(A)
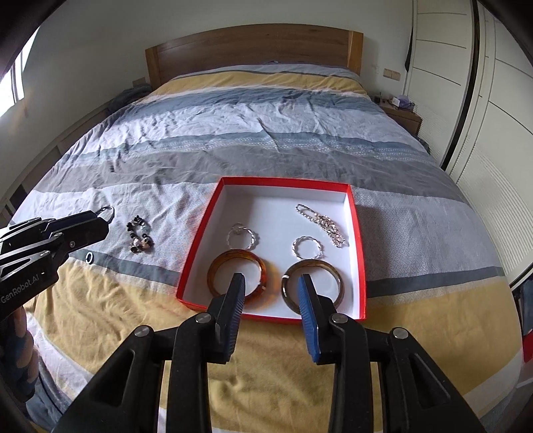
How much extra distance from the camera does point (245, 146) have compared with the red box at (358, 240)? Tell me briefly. 0.234 meters, approximately.
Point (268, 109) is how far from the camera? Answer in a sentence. Point (268, 109) sits about 0.688 meters away.
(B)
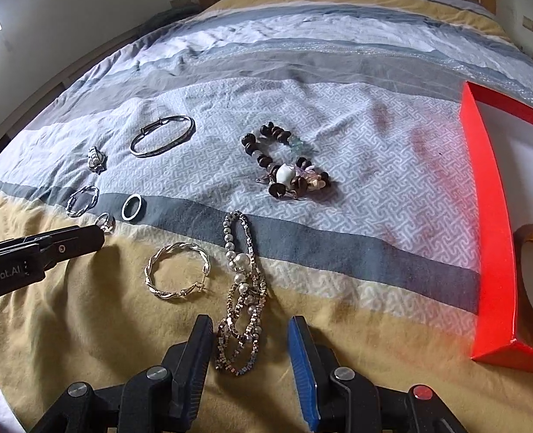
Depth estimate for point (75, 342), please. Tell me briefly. Somewhere near 0.117 meters.
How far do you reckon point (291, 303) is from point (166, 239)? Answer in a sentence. They're about 0.087 meters apart.
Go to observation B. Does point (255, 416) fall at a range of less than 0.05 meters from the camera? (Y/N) N
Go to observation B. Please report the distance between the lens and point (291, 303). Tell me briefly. Somewhere near 0.119 meters.
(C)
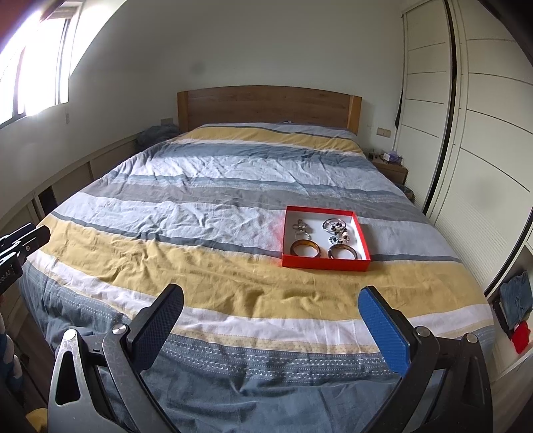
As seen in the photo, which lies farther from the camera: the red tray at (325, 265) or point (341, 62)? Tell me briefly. Probably point (341, 62).
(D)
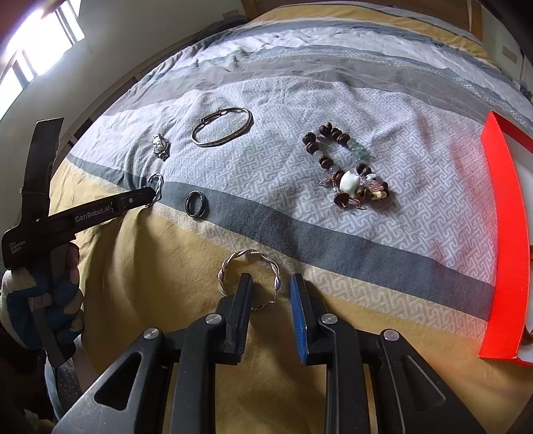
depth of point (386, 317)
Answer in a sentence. I'd estimate 0.087 meters.
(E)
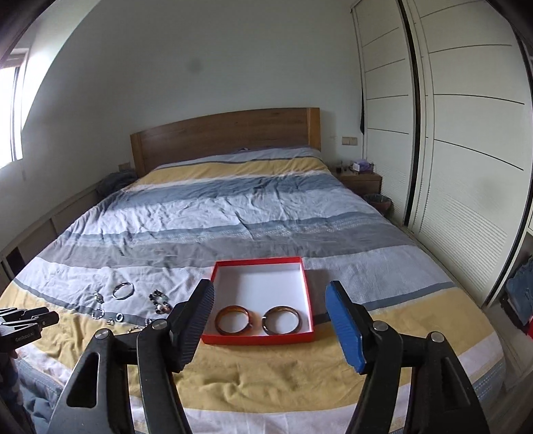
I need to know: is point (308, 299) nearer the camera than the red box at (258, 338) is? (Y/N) N
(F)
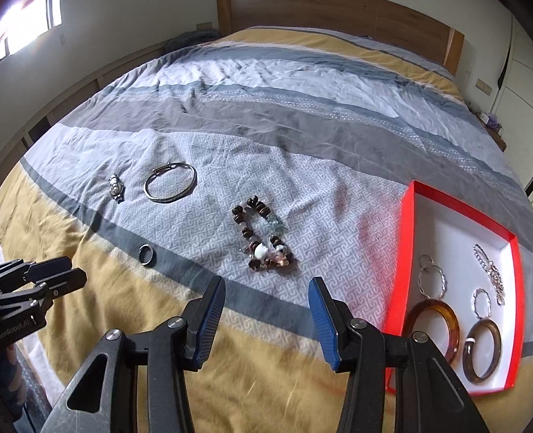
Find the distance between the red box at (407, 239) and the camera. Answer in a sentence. The depth is 0.167 meters.
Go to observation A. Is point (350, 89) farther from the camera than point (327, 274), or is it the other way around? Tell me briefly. Point (350, 89), I'd say.
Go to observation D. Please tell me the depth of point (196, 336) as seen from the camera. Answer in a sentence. It's roughly 0.063 meters from the lens.
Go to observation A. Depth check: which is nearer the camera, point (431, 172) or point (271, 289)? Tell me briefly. point (271, 289)
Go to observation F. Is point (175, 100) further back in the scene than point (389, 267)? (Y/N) Y
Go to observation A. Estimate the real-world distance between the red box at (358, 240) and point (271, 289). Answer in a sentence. I get 0.124 meters.
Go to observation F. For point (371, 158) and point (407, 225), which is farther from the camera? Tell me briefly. Point (371, 158), by depth.
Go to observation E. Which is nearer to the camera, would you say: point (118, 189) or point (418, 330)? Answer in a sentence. Point (418, 330) is in front.
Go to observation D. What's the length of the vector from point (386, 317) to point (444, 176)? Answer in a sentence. My estimate is 0.113 meters.
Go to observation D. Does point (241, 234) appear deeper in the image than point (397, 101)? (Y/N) N
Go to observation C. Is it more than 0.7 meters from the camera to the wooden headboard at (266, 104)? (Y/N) Y
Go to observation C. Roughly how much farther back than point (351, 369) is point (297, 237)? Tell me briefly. Roughly 0.286 meters.
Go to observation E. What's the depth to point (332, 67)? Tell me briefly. Somewhere near 1.601 meters.
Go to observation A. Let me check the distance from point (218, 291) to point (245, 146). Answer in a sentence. My estimate is 0.365 meters.
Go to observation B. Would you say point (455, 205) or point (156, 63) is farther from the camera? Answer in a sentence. It's point (156, 63).
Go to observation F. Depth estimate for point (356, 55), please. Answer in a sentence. That's 0.830 meters.
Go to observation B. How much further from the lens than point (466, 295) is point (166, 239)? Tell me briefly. Close to 0.054 meters.
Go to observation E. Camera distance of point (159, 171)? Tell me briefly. Somewhere near 1.554 meters.
